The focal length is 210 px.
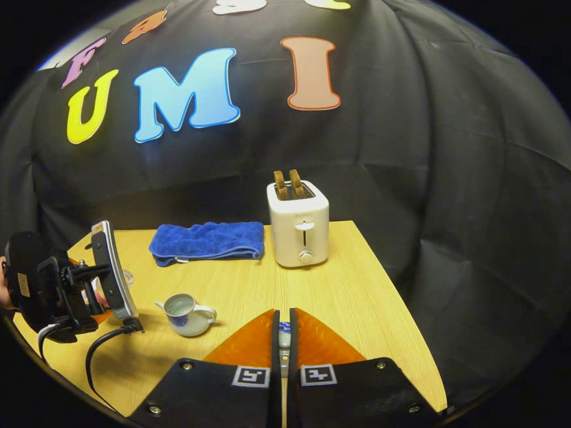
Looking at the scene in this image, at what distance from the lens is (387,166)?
21.58 inches

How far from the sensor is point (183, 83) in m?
0.447

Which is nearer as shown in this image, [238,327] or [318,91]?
[238,327]

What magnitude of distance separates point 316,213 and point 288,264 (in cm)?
14.6

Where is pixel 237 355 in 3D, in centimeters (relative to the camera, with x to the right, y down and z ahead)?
(-2.3, 7.7, 7.7)

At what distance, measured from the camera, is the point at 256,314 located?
325 mm

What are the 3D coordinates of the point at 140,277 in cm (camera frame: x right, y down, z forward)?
(-37.5, 18.3, 41.8)

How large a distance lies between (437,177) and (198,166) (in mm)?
679

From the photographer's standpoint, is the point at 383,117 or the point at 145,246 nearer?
the point at 383,117

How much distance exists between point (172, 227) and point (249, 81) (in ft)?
1.829

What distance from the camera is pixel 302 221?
0.402 meters

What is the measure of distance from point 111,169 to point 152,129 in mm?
243

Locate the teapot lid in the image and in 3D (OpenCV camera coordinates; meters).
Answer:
(285, 338), at (0.000, 0.078, 0.097)

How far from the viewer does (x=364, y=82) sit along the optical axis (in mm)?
477

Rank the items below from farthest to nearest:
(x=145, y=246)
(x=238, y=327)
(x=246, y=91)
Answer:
(x=145, y=246) → (x=246, y=91) → (x=238, y=327)

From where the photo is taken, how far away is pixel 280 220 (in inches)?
16.08

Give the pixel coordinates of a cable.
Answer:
[92,348]

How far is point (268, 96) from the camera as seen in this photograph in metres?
0.497

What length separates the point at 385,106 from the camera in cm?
48.3
